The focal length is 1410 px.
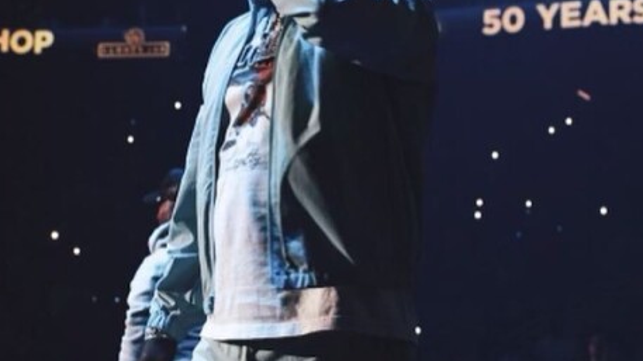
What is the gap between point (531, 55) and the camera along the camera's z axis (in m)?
23.9

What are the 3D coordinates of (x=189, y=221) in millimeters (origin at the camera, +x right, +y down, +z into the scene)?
(-318, 98, 3403)

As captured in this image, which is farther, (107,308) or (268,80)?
(107,308)

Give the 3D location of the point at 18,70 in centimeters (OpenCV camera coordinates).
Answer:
(-594, -215, 2762)

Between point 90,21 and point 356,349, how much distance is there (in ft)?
84.7

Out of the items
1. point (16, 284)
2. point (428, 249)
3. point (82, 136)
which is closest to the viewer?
point (16, 284)

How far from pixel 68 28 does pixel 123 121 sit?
232 centimetres

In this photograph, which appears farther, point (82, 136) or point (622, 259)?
point (82, 136)

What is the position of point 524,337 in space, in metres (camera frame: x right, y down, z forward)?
(2.61, 2.03, 18.34)

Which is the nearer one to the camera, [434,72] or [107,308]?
[434,72]

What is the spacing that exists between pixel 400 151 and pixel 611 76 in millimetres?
20980

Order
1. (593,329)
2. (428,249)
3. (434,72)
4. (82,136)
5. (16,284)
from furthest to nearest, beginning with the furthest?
1. (82,136)
2. (428,249)
3. (16,284)
4. (593,329)
5. (434,72)

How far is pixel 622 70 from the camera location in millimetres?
23059

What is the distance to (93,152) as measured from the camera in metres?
28.5

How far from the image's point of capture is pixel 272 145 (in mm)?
2823

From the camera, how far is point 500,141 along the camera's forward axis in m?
26.3

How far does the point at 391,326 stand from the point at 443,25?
2205 centimetres

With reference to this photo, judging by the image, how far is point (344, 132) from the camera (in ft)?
9.10

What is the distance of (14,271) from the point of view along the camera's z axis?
2112 centimetres

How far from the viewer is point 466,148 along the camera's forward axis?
87.2 ft

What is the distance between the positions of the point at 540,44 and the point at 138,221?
25.2 feet

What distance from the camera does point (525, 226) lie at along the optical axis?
82.2 feet

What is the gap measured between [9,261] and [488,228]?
8.58m
